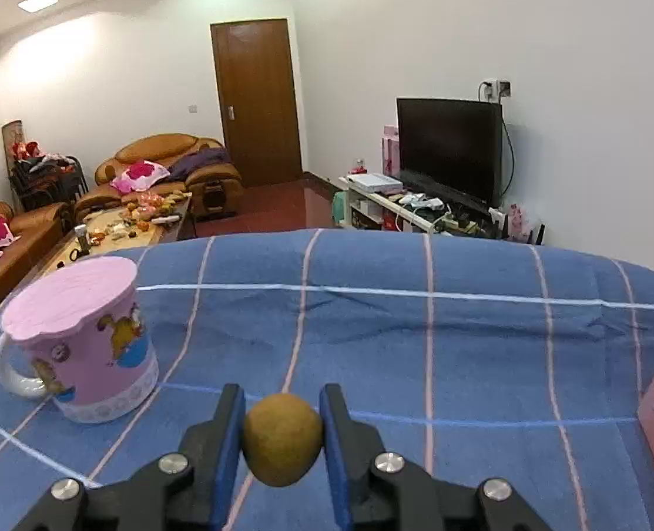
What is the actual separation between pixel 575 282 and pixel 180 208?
6.636 feet

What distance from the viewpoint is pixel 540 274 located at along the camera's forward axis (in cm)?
23.8

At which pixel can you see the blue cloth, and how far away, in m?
[468,350], 0.223 m

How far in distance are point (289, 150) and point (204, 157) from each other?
1289 millimetres

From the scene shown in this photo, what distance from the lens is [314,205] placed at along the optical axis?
3.443 meters

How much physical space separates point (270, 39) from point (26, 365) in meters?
4.401

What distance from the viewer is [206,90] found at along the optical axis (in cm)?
359.4

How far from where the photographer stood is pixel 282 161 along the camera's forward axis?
4.244 metres

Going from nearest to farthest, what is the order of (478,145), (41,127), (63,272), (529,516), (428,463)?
(529,516) < (428,463) < (63,272) < (478,145) < (41,127)

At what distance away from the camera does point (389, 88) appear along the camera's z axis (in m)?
2.232

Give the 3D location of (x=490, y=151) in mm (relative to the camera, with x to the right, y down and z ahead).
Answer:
(687, -483, 1337)

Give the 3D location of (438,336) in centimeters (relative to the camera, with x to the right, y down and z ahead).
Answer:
(7.6, 4.6, 23.1)

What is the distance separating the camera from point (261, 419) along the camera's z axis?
96 millimetres

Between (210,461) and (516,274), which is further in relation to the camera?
(516,274)

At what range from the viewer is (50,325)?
15.0 centimetres

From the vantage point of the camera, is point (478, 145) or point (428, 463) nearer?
point (428, 463)

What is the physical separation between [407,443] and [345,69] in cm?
317.6

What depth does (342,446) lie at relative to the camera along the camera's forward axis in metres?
0.083
